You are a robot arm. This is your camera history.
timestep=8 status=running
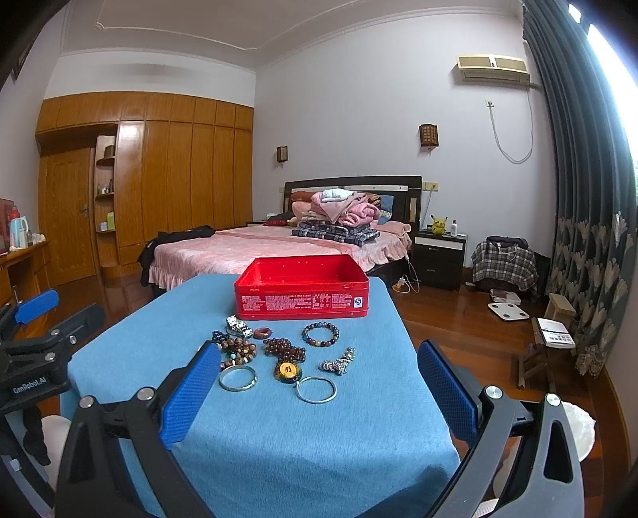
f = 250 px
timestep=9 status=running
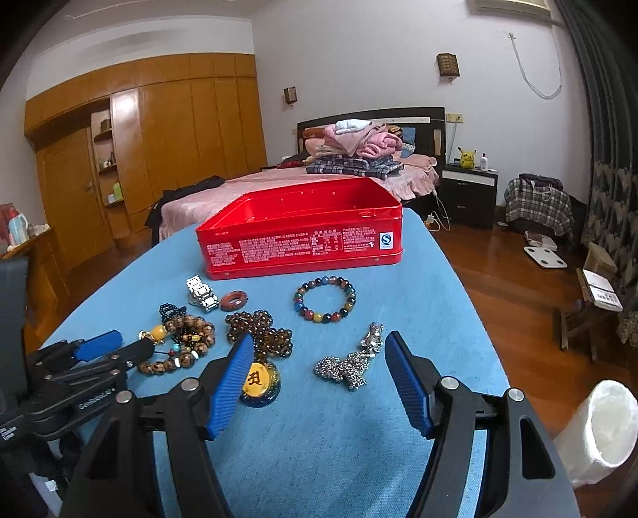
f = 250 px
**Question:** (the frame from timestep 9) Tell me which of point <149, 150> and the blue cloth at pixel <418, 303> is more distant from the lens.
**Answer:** Point <149, 150>, by depth.

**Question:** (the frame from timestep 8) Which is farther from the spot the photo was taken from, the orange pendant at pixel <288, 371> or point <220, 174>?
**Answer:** Point <220, 174> is deeper.

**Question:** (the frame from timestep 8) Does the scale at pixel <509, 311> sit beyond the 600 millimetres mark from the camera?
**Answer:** yep

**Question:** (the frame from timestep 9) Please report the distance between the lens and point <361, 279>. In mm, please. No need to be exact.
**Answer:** Roughly 256 millimetres.

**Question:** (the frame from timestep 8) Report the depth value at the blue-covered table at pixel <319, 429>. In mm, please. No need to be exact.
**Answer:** I'd say 202 millimetres.

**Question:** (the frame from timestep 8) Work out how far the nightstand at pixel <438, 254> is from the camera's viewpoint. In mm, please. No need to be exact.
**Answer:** About 1969 millimetres.

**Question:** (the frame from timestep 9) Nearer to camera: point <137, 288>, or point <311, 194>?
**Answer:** Point <137, 288> is nearer the lens.

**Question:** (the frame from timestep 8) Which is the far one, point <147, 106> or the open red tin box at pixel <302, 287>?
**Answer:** Point <147, 106>.

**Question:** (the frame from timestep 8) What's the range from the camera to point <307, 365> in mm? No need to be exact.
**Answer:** Estimated at 307 millimetres.

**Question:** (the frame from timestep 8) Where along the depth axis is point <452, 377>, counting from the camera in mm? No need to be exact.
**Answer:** 77 millimetres.

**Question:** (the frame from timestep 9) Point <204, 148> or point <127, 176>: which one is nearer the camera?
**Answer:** Point <127, 176>, it seems.

